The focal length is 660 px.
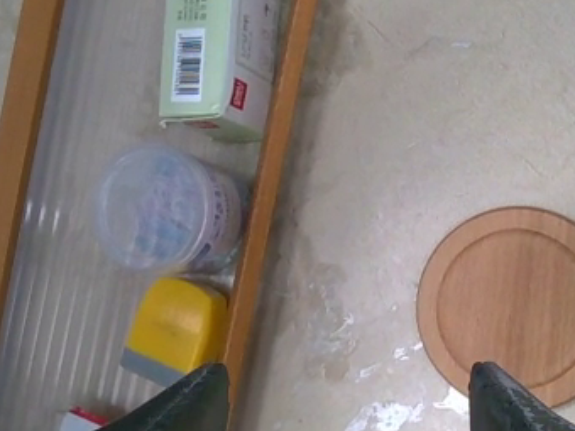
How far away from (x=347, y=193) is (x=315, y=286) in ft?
0.160

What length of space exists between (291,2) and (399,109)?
0.236ft

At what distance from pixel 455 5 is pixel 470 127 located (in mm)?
59

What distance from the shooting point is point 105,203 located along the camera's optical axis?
326 mm

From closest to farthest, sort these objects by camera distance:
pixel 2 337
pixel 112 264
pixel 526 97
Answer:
pixel 526 97
pixel 112 264
pixel 2 337

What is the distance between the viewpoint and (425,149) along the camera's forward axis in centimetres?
30.9

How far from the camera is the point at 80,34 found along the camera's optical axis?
417mm

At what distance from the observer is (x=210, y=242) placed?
1.034 feet

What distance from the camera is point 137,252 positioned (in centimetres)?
31.6

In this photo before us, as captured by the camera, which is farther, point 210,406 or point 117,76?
point 117,76

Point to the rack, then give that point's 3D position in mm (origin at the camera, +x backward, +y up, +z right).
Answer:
[271, 193], at (-317, 10, -7)

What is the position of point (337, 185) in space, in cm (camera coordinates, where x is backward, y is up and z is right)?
(-32.9, 1.5, 2.5)

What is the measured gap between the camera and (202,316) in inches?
12.95

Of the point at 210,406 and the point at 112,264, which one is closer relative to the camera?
the point at 210,406

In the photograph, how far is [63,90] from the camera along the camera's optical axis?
41.8 centimetres

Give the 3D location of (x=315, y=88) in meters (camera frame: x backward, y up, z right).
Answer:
(-0.341, 0.064, 0.015)

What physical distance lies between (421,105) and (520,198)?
0.215 feet

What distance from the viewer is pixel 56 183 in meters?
0.413
